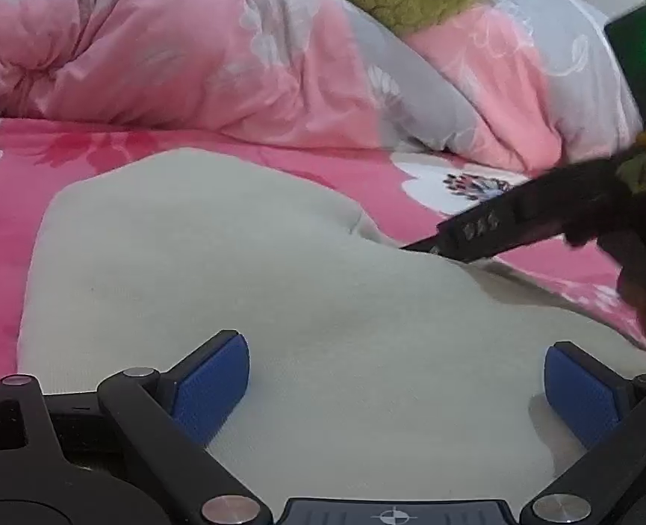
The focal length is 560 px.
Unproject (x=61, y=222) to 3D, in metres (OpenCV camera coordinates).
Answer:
(-0.095, -0.013, 0.187)

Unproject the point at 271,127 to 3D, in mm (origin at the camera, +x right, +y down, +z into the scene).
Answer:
(-53, -135, 553)

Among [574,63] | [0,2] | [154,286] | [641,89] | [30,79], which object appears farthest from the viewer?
[574,63]

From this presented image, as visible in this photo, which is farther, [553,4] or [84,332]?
[553,4]

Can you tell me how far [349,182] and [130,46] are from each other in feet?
0.78

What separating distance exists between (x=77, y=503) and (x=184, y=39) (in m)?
0.48

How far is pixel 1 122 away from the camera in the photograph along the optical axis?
17.08 inches

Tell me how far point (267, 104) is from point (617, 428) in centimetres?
50.7

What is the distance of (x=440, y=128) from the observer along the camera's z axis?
0.62m

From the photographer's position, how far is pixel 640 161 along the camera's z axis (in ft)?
0.59

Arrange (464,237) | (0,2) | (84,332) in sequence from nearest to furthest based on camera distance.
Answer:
(84,332), (464,237), (0,2)

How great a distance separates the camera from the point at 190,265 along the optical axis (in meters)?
0.17

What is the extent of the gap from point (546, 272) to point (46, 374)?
351 millimetres

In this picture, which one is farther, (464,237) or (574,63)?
(574,63)

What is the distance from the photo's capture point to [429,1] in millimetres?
564

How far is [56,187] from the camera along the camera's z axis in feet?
1.20

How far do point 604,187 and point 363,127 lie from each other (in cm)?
41.8

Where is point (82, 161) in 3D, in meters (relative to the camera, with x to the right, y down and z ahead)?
(-0.199, -0.078, 0.426)

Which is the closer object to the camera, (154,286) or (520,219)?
(154,286)

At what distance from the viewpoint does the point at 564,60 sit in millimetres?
638

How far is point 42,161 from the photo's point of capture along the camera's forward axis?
0.41 meters

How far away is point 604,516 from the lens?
2.30 inches

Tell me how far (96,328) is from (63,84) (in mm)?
398
